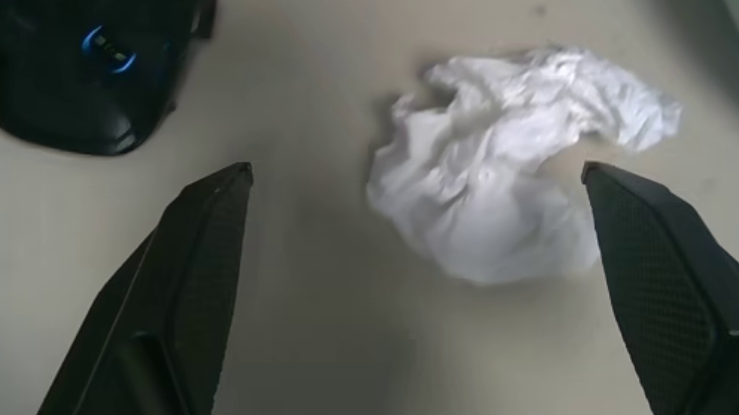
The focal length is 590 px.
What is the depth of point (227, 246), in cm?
11.0
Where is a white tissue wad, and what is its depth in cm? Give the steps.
Position in the image: (504, 171)
Edge pixels: (442, 268), (576, 49)
Size in the image = √((576 - 442)² + (268 - 49)²) = 257 px
Real size ≈ 6.6 cm
Depth = focal length · real size / size in the image = 590 · 6.6 / 257 = 15.2 cm
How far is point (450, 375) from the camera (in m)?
0.144
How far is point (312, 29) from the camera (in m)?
0.178
